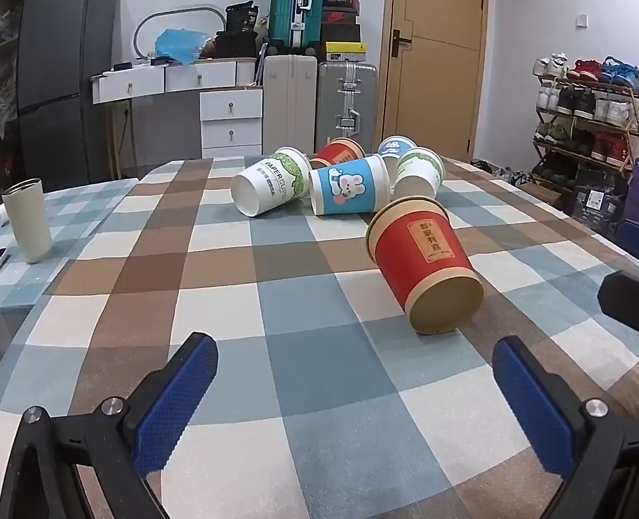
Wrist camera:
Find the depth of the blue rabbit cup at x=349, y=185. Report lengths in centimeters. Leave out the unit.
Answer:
35.8
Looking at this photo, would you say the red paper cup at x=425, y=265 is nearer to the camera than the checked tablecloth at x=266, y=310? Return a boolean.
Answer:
true
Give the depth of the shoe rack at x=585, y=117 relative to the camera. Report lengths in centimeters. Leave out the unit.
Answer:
123.1
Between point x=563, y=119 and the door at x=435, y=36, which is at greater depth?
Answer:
door at x=435, y=36
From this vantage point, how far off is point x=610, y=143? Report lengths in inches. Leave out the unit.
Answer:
45.3
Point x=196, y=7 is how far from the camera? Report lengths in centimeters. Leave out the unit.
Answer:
154.8
